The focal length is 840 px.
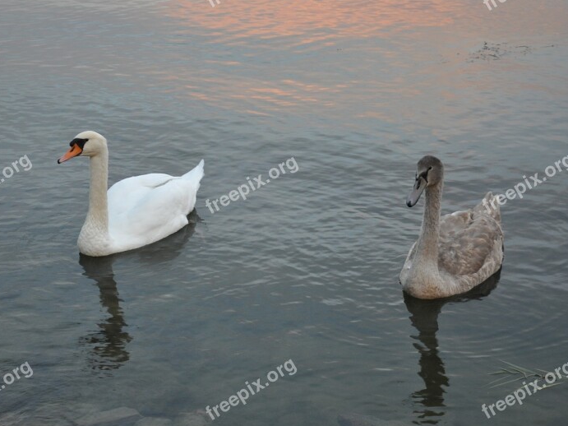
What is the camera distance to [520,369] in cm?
771

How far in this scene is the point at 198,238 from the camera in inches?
426

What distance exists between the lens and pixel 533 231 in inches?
416

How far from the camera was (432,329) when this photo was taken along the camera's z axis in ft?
27.9

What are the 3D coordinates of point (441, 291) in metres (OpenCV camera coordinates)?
(1.68, 0.84, 9.07)

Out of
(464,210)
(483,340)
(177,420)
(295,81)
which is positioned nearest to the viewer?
(177,420)

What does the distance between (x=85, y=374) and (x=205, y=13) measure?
15.6 metres

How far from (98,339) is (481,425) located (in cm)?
374

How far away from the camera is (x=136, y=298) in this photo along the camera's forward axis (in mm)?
9155

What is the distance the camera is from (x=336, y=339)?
27.0 feet

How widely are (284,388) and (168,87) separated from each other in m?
9.90

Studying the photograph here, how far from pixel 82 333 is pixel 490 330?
13.3 ft

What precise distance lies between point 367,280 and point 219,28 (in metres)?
12.2

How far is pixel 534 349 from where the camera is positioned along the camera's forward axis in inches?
316

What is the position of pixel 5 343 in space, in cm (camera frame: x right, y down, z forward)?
(-270, 126, 813)

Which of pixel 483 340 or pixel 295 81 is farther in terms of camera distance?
pixel 295 81

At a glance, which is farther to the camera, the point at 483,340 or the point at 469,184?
the point at 469,184

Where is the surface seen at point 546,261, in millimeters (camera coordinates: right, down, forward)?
(3016, 563, 9760)

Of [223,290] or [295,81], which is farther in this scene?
[295,81]

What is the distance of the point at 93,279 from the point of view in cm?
966

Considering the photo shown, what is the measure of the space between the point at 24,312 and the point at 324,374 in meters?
3.27

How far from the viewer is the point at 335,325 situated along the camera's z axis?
335 inches

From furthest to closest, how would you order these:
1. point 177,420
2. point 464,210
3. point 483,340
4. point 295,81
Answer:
1. point 295,81
2. point 464,210
3. point 483,340
4. point 177,420
